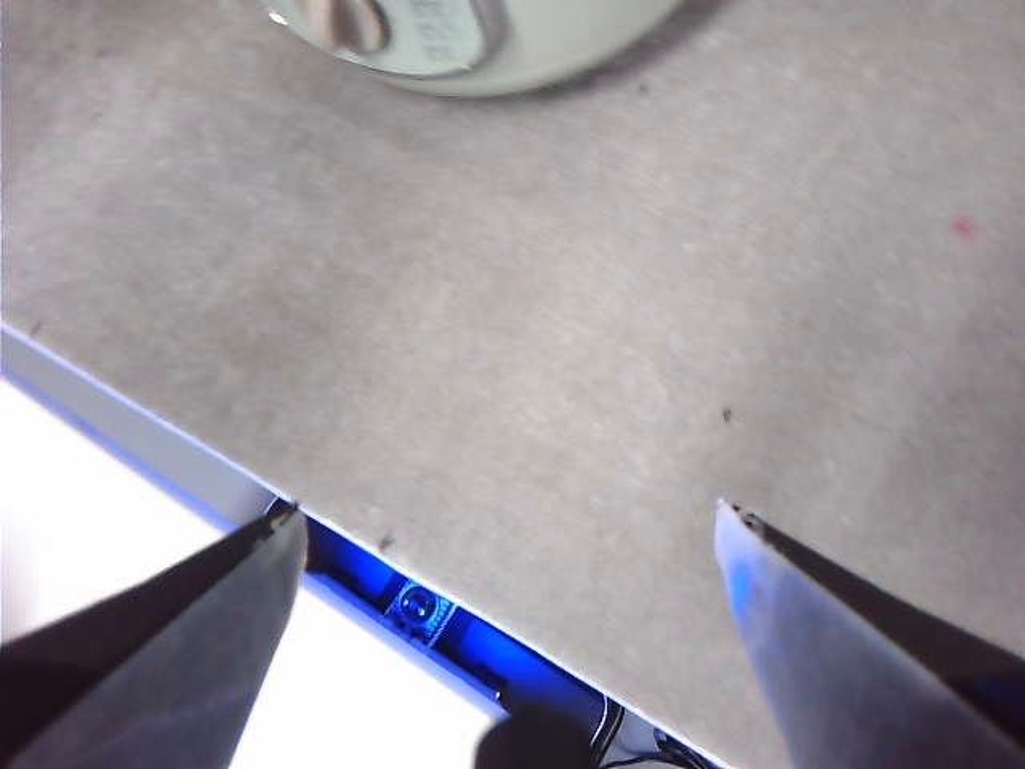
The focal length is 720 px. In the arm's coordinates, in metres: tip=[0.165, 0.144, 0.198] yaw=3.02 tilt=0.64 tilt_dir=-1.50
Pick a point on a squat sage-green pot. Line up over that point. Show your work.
Squat sage-green pot: pixel (482, 39)
Where the gripper would land: (578, 552)
Gap right in the picture ≈ -0.034 m
Gap up in the picture ≈ 0.198 m
Picture right, in the arm's axes = (cos(yaw), sin(yaw)) = (cos(3.02), sin(3.02)) = (-0.993, 0.121)
Picture up, in the arm's axes = (-sin(yaw), cos(yaw)) = (-0.121, -0.993)
Move = gap right · picture right + gap up · picture up = -0.034 · (-0.993, 0.121) + 0.198 · (-0.121, -0.993) = (0.010, -0.201) m
Target = tip + move = (0.165, 0.144) + (0.010, -0.201) = (0.175, -0.057) m
Length of the move = √(0.010² + (-0.201)²) = 0.201 m
Already lined up (within 0.02 m)? 0.201 ≥ 0.02, so no
